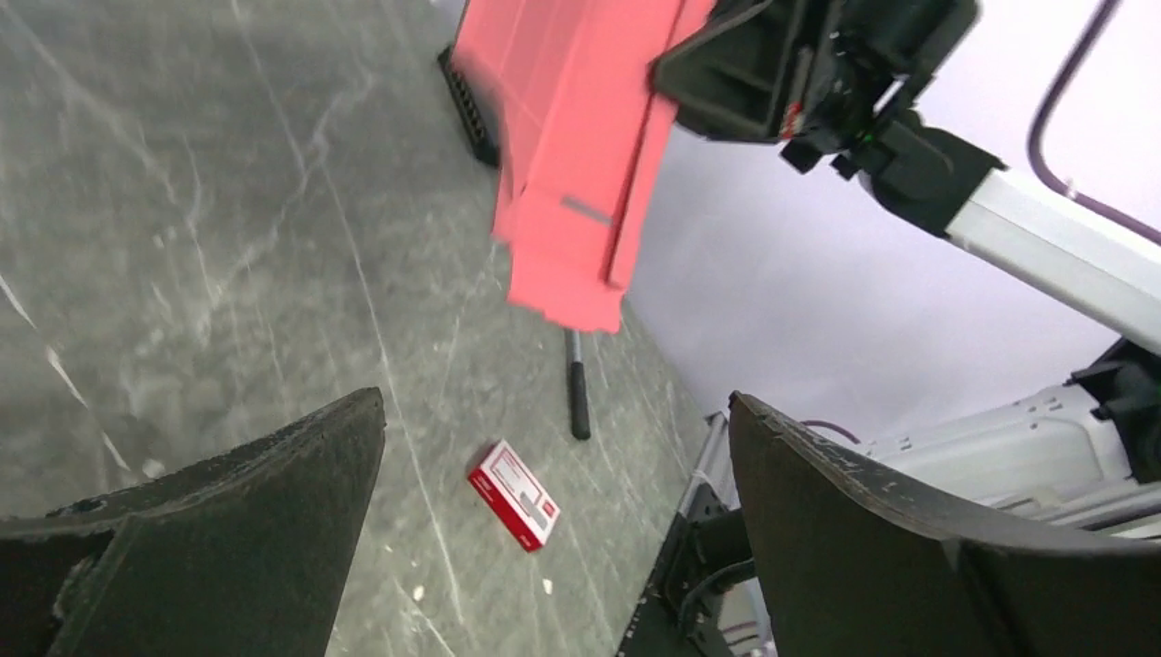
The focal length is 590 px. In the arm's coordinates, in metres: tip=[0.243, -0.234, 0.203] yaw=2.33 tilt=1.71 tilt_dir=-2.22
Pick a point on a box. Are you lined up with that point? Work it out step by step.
Box: at (505, 485)
Where the gripper would land if it went straight down: (192, 629)
Offset right in the picture ~ 0.134 m
Offset up in the picture ~ 0.137 m
Picture right, in the arm's axes = (cos(yaw), sin(yaw)) = (cos(2.33), sin(2.33)) = (-0.688, 0.725)
Picture up, in the arm's axes = (-sin(yaw), cos(yaw)) = (-0.725, -0.688)
Move = offset right * picture right + offset up * picture up = 0.134 * (-0.688, 0.725) + 0.137 * (-0.725, -0.688) = (-0.192, 0.003) m
Target = tip + move = (0.243, -0.234) + (-0.192, 0.003) = (0.051, -0.231) m
Distance to move = sqrt((-0.192)**2 + 0.003**2) = 0.192 m
Lined up (within 0.02 m)? 0.192 >= 0.02, so no
